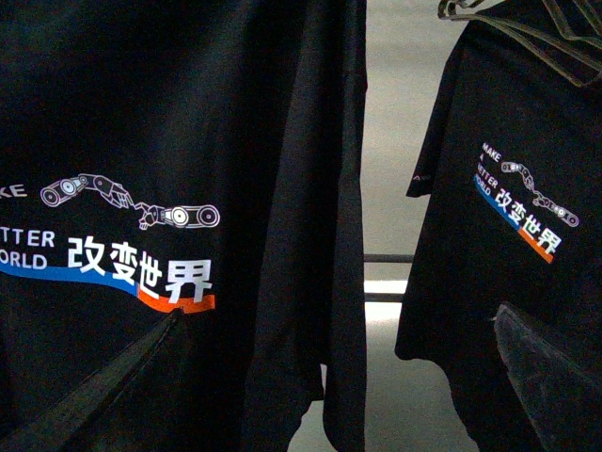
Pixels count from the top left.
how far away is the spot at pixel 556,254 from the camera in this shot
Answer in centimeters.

49.9 centimeters

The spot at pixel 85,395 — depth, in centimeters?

7.0 centimeters

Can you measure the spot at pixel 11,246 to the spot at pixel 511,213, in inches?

24.5 inches

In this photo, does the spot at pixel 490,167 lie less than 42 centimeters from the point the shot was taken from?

no

